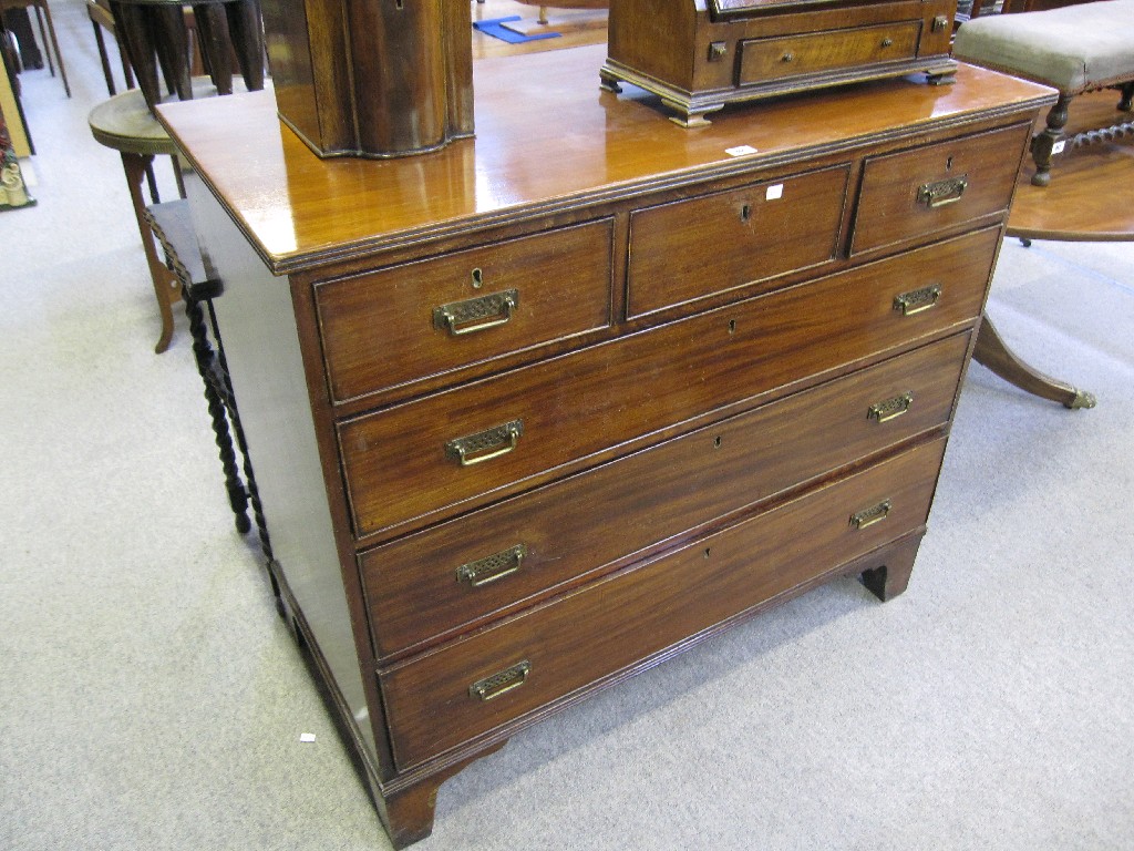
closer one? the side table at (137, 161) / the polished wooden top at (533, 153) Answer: The polished wooden top
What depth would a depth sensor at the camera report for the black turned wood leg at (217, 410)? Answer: 2.69 metres
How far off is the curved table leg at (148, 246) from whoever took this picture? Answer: 3.40 metres
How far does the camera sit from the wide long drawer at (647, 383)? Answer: 2.17 metres
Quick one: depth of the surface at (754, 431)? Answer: 2.33 metres
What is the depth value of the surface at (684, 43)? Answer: 2.13 metres
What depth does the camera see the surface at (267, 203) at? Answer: 1.95 metres
